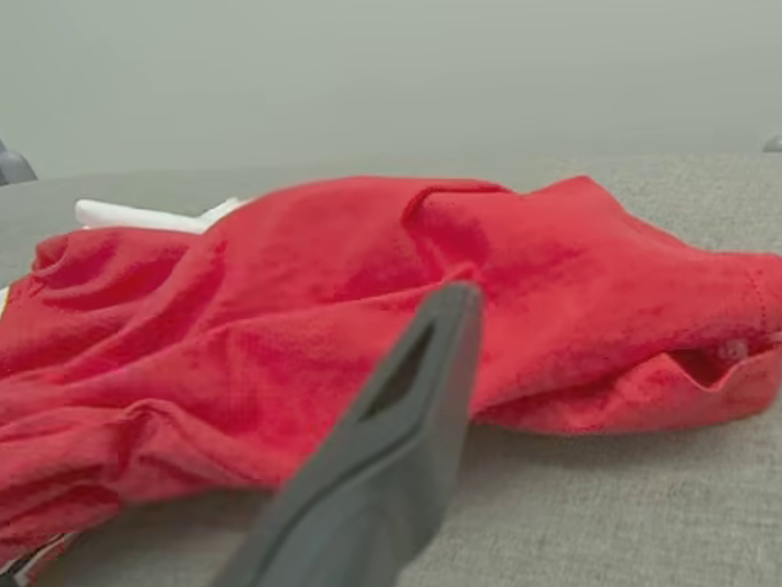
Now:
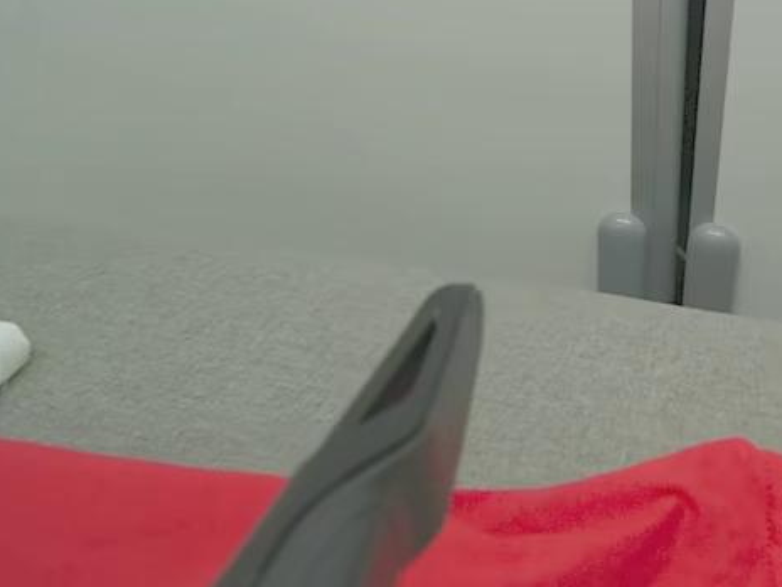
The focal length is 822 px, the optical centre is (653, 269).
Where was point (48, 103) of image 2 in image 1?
[286, 118]
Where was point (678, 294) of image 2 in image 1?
out of view
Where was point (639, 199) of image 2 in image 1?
out of view
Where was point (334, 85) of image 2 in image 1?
[526, 61]
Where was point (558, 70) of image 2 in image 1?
[719, 13]
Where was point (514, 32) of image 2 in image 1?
out of view
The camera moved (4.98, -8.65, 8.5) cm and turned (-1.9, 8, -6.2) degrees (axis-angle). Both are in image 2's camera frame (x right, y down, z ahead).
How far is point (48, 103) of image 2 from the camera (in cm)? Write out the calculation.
In image 1: (286, 118)
Lens distortion: too large to triangulate
Depth ~ 69.4 cm
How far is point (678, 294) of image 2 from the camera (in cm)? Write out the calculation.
In image 1: out of view, so can't triangulate
Depth ~ 65.7 cm
